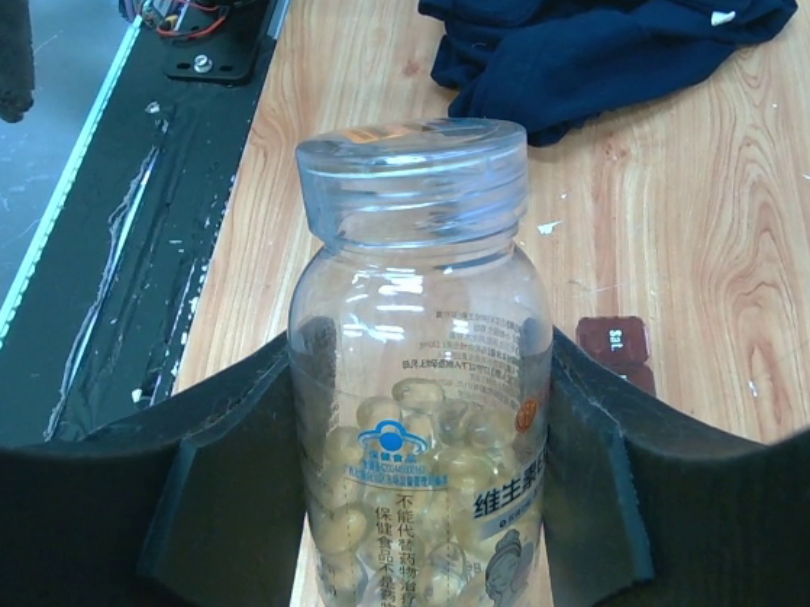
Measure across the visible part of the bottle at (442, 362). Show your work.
Actual size ≈ 4.6 cm
Edge pixels: (291, 362), (549, 362)
Size in pixels = 549 − 291 = 258 px
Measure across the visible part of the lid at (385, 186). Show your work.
Actual size ≈ 3.7 cm
Edge pixels: (304, 195), (526, 173)
Size in pixels = √((526 − 304)² + (195 − 173)²) = 223 px
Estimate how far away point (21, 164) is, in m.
0.41
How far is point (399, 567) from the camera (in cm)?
9.8
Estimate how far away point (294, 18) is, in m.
0.48
